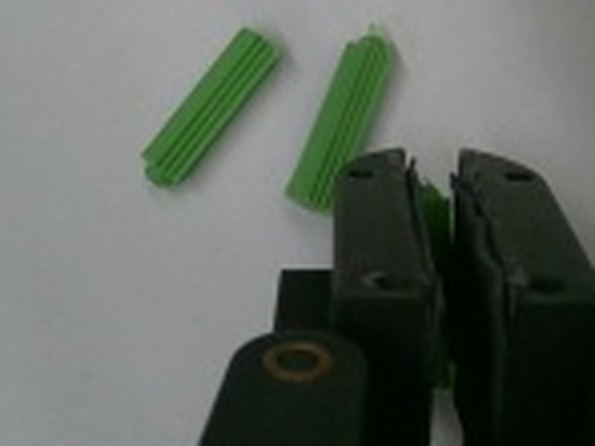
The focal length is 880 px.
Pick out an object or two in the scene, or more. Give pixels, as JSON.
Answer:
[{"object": "green plug", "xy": [428, 218]}]

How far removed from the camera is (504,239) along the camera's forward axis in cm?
8.2

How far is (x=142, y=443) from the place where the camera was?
0.118m

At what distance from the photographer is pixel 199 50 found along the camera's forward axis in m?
0.126

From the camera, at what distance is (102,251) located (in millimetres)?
123

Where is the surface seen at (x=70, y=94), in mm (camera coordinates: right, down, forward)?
(-33, -19, 129)

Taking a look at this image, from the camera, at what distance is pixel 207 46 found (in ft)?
0.414

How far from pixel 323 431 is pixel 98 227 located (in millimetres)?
68

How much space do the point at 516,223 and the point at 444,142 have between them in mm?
36

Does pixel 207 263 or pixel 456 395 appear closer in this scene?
pixel 456 395

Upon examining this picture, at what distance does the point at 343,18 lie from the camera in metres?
0.124

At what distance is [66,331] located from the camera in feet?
0.401

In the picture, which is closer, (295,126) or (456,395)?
(456,395)

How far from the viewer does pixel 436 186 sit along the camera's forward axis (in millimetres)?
106

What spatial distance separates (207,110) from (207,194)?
0.038 ft

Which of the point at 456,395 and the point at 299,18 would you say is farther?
the point at 299,18

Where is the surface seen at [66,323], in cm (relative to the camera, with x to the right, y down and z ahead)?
(-3.1, 1.3, 12.2)

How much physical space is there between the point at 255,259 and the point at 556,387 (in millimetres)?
53
